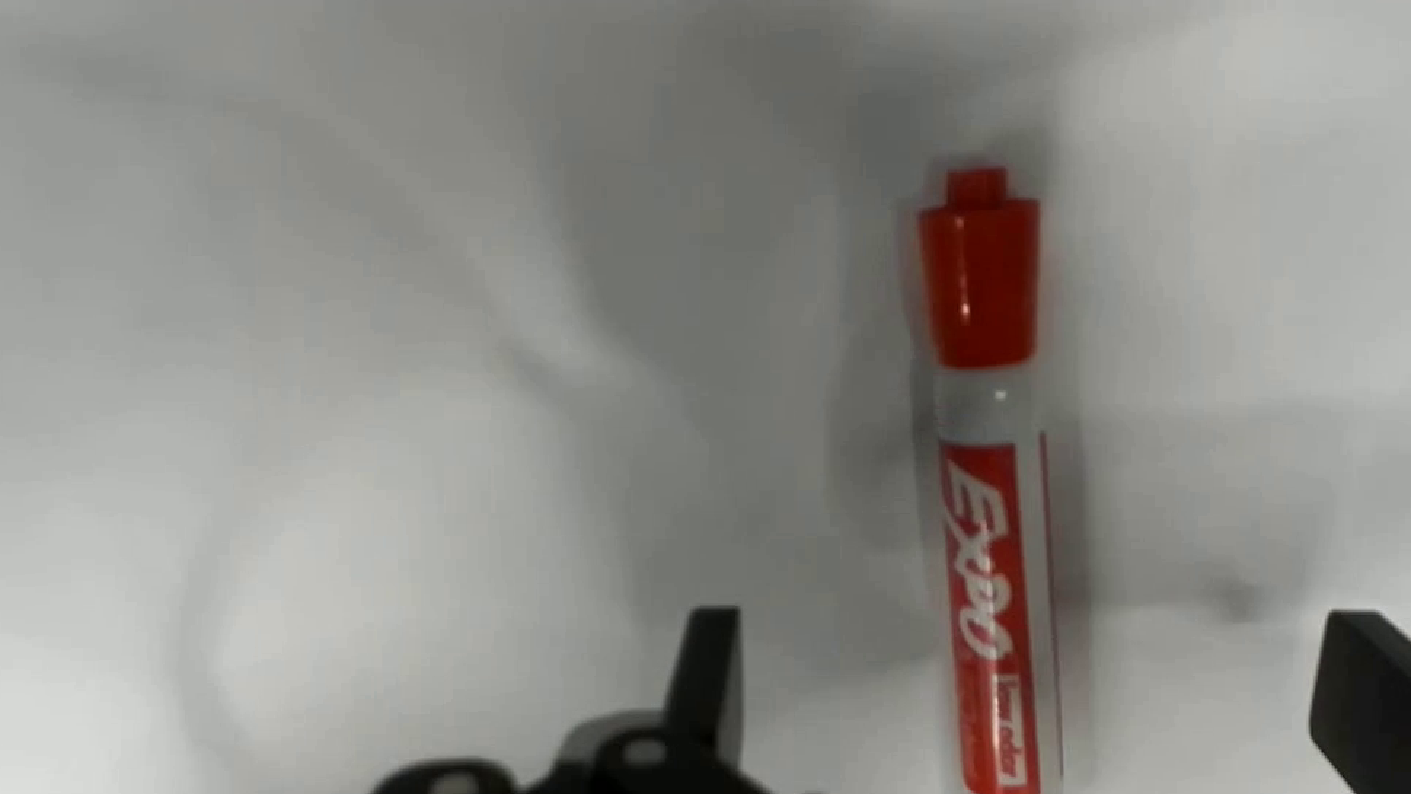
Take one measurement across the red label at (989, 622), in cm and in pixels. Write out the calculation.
Real size ≈ 1.3 cm
Edges: (952, 625), (1027, 620)
Apparent size = √((1027 - 952)² + (625 - 620)²) = 75 px
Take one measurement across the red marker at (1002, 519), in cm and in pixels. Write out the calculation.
Real size ≈ 1.7 cm
Edges: (945, 522), (1048, 518)
Apparent size = √((1048 - 945)² + (522 - 518)²) = 103 px
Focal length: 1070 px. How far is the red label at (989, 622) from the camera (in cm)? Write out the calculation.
Distance from the camera = focal length · real size / apparent size = 1070 · 1.3 / 75 = 18.5 cm
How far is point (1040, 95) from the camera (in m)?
0.161
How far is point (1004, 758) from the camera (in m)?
0.188
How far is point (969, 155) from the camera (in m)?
0.165
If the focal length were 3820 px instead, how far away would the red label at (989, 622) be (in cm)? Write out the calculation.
Distance from the camera = focal length · real size / apparent size = 3820 · 1.3 / 75 = 66.2 cm
